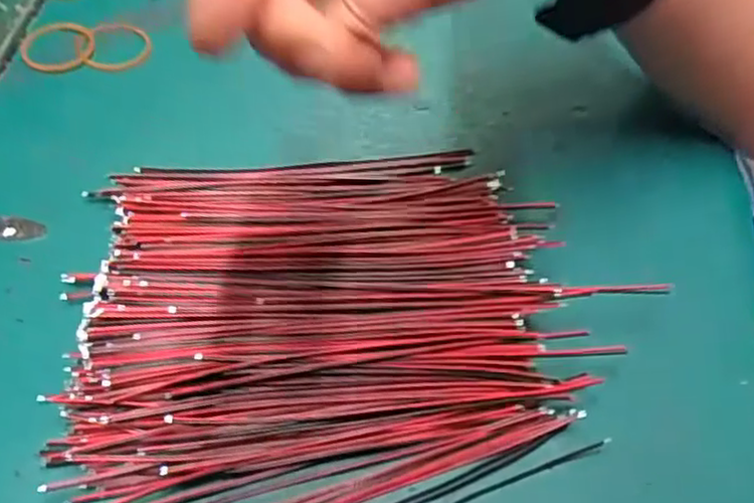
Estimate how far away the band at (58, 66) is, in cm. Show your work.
Opposite edges: (19, 48), (95, 48)
Real span ≈ 3.3 cm
Apparent span = 95 − 19 = 76 px
Focal length ≈ 700 px
Distance from the camera = focal length × real span ÷ apparent span = 700 × 3.3 ÷ 76 = 30.4 cm
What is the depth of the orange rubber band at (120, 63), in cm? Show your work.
Opposite edges: (87, 48), (152, 48)
Real span ≈ 2.9 cm
Apparent span = 152 − 87 = 65 px
Distance from the camera = focal length × real span ÷ apparent span = 700 × 2.9 ÷ 65 = 31.2 cm
